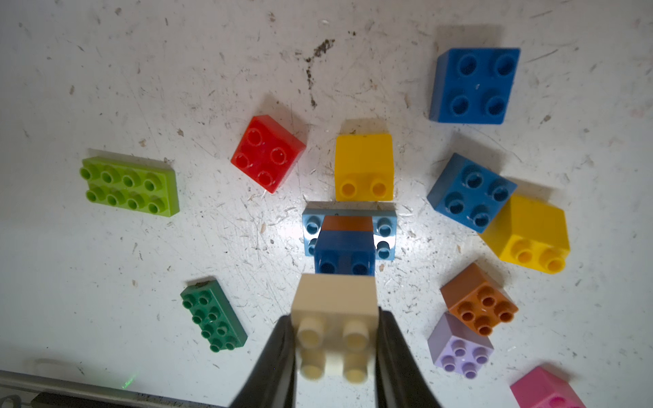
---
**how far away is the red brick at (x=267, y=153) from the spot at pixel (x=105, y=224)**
Approximately 6.4in.

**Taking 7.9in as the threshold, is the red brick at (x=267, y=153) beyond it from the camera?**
No.

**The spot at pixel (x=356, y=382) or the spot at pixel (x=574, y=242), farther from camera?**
Probably the spot at pixel (x=574, y=242).

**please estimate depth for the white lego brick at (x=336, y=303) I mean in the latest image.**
The camera is 3.1in from the white lego brick at (x=336, y=303).

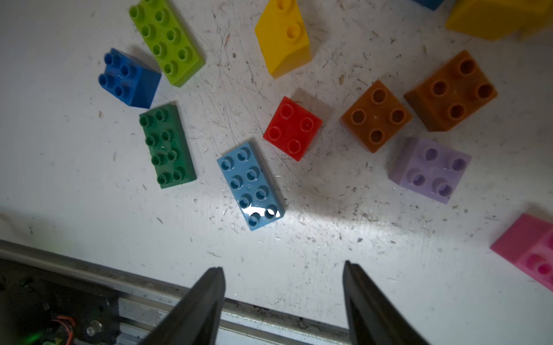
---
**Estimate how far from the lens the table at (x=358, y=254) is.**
It's roughly 6.3in from the lens.

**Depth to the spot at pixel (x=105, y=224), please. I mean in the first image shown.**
Roughly 7.4in from the viewpoint.

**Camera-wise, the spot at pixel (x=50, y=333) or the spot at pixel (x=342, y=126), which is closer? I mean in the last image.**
Should be the spot at pixel (x=342, y=126).

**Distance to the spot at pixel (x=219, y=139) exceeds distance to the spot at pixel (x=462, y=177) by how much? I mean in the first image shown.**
Approximately 1.1in.

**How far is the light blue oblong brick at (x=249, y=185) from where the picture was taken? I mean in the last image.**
About 6.3in.

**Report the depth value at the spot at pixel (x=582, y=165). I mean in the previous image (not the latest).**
About 5.5in from the camera.

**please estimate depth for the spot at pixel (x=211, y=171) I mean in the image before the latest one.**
I'd estimate 6.5in.

